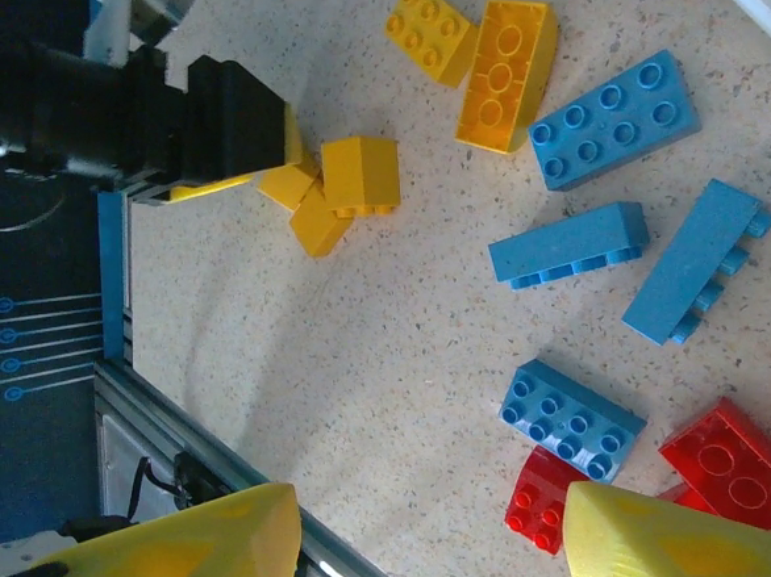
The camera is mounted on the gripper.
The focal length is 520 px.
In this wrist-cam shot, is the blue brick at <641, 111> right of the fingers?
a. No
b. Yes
b. Yes
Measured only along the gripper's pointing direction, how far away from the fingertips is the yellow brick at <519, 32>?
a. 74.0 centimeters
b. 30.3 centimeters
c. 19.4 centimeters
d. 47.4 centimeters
c. 19.4 centimeters
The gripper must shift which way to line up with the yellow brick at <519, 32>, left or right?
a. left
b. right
b. right
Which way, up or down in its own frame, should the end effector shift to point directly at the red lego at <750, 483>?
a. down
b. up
a. down
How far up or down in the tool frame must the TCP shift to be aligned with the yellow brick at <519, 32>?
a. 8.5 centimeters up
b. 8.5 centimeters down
a. 8.5 centimeters up
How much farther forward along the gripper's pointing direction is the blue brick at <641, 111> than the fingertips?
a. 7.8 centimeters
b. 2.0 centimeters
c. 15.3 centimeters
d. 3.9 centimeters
c. 15.3 centimeters
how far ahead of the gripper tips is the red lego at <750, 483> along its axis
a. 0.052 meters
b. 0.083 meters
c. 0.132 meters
b. 0.083 meters
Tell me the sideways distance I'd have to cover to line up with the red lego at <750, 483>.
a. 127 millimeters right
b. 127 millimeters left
a. 127 millimeters right
